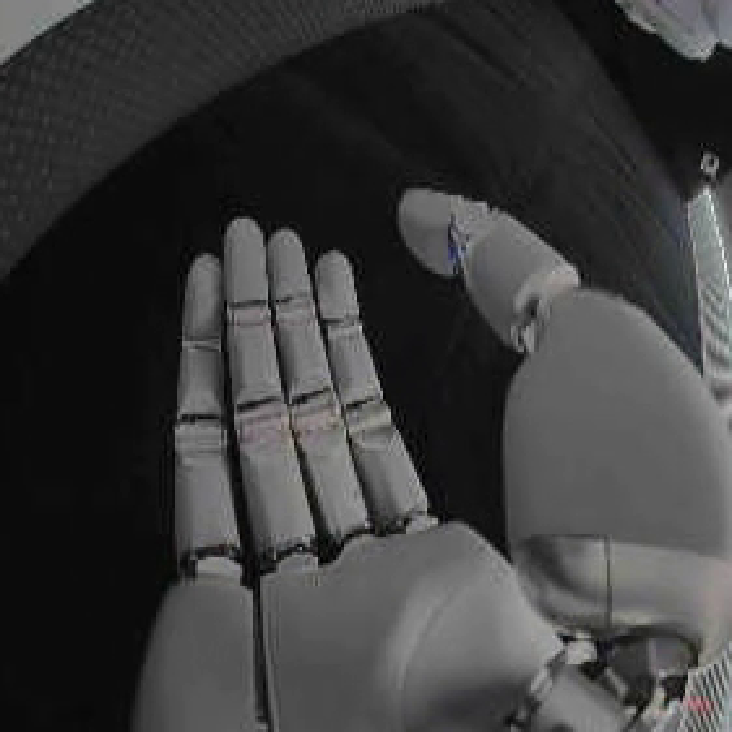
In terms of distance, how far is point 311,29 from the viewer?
0.933 feet

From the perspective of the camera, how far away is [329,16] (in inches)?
11.29

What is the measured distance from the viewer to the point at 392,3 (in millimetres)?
352

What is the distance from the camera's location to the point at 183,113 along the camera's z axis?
0.772 ft

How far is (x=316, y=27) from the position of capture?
28.7 centimetres

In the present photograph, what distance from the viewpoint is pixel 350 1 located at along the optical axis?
0.950 feet

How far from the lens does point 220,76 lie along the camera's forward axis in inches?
9.41

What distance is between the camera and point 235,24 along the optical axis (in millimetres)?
205
